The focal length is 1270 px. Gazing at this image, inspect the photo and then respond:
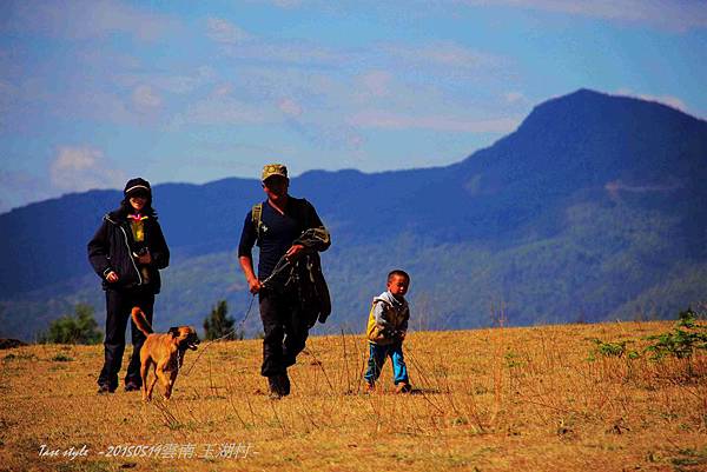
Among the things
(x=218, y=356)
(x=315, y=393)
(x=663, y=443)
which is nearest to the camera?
(x=663, y=443)

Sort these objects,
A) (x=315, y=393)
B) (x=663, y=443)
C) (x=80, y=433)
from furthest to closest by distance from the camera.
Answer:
(x=315, y=393), (x=80, y=433), (x=663, y=443)

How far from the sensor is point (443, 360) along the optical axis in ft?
58.4

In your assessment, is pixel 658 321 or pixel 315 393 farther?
pixel 658 321

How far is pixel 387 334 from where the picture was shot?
13.9m

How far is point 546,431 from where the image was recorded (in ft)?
34.3

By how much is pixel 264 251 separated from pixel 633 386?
13.6 feet

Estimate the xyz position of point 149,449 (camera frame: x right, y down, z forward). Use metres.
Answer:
(-1.67, 1.74, 10.38)

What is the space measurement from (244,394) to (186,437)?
355 centimetres

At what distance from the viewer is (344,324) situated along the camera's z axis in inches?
620

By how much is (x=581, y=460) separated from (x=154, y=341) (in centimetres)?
635

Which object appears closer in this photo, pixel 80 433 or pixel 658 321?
pixel 80 433

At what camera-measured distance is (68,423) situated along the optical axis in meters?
12.3

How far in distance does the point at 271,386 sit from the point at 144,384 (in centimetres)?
149

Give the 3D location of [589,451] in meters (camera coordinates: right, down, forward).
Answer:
(1.77, 1.61, 9.50)

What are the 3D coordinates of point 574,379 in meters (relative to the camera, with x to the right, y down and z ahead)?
(2.50, 1.62, 14.37)

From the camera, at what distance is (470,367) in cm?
1683

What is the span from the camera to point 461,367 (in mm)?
16875

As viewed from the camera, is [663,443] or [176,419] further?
[176,419]

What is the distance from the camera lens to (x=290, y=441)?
10.4m

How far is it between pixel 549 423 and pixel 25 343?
16185 millimetres

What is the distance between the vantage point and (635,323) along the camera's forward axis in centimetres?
2217

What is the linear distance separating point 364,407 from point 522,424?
1.91 meters
